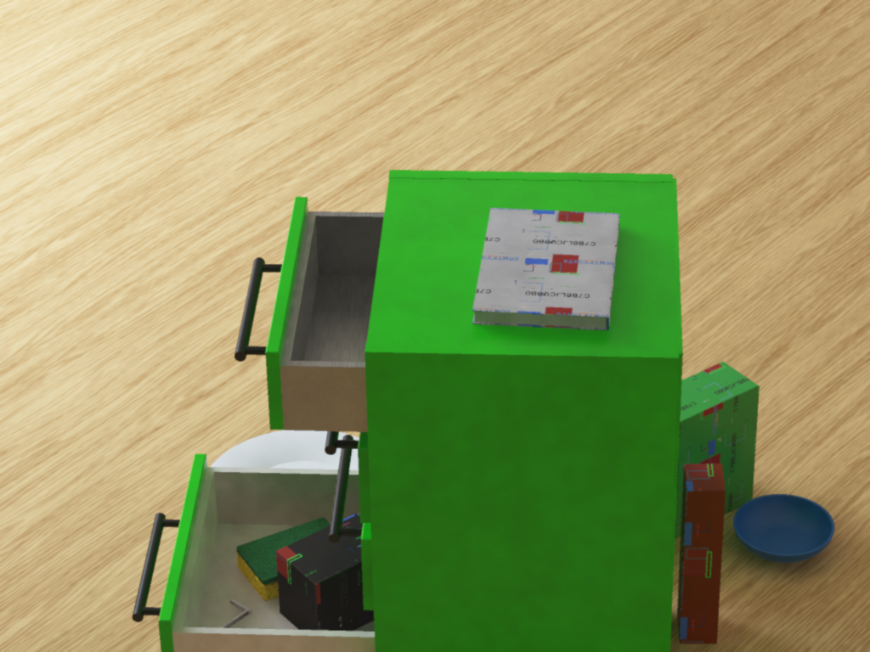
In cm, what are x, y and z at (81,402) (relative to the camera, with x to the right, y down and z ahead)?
(-41.1, 8.9, 316.9)

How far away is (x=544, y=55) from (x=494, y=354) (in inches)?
63.30

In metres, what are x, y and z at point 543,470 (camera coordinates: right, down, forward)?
(0.094, 0.126, 2.379)

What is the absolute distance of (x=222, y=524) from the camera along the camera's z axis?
2.78 meters

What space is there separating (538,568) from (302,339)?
0.973 feet

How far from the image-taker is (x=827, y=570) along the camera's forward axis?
2.89 m

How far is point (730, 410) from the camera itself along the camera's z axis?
2.90 m

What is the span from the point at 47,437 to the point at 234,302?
340 millimetres

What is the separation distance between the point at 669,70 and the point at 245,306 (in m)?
1.48

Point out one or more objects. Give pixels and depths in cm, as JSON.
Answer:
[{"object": "book", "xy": [547, 269], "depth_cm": 239.9}]

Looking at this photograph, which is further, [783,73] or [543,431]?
[783,73]

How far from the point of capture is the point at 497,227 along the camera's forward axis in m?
2.46

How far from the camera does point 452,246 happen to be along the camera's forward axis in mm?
2460

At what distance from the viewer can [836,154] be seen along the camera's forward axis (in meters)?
3.62

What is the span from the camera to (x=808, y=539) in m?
2.93

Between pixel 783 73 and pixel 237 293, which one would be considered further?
pixel 783 73

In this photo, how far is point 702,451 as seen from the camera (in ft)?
9.51

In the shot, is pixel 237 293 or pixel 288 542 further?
pixel 237 293
